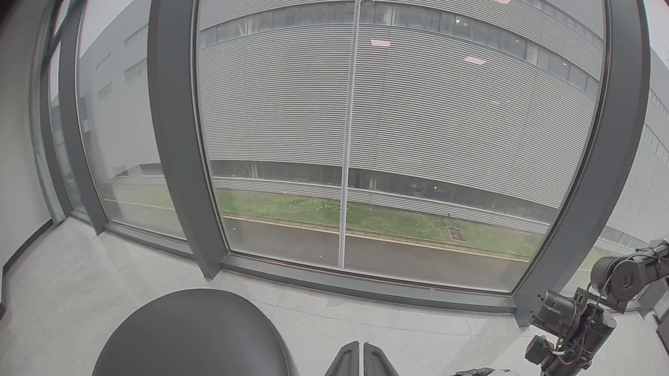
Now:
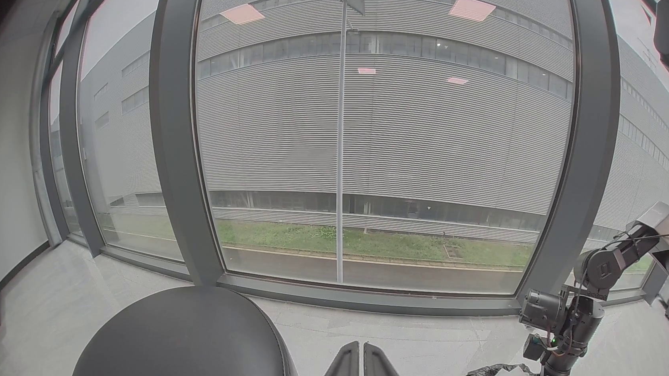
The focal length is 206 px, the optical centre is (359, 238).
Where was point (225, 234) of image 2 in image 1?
[228, 204]
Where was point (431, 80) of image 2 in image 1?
[449, 57]
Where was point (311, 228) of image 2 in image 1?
[315, 202]
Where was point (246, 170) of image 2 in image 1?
[250, 142]
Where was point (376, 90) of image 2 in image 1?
[390, 63]
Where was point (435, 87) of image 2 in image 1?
[453, 65]
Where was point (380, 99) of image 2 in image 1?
[393, 73]
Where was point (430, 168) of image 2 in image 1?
[441, 149]
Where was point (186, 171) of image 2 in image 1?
[189, 143]
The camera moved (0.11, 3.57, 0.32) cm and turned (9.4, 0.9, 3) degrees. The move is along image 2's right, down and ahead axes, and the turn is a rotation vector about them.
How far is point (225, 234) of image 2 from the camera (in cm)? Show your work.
Match in image 1: (228, 204)
Lens distortion: too large to triangulate
Depth ≈ 80.6 cm
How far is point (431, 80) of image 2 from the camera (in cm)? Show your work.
Match in image 1: (449, 57)
Lens distortion: too large to triangulate
Depth ≈ 50.3 cm
